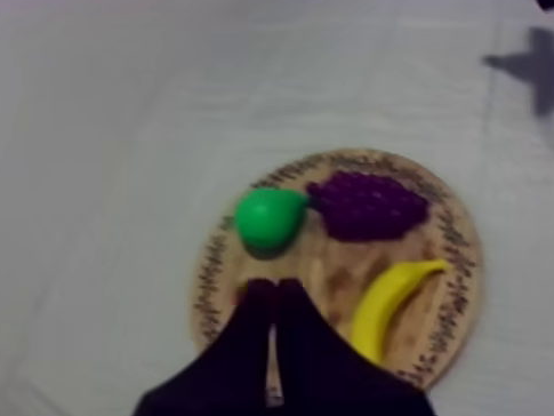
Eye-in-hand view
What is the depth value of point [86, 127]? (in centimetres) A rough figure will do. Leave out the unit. 69
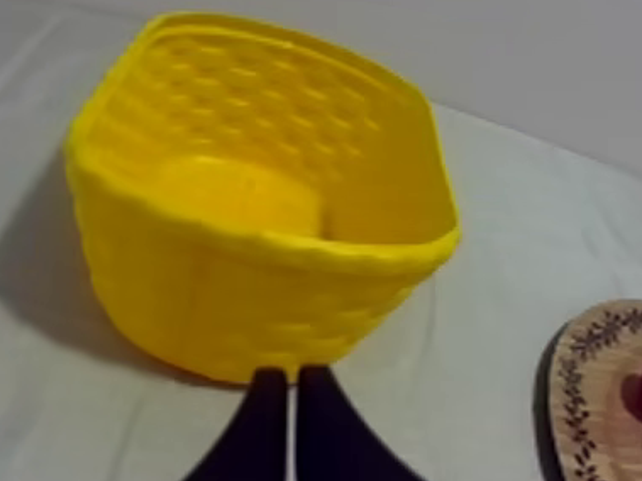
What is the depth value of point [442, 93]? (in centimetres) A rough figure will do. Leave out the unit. 74
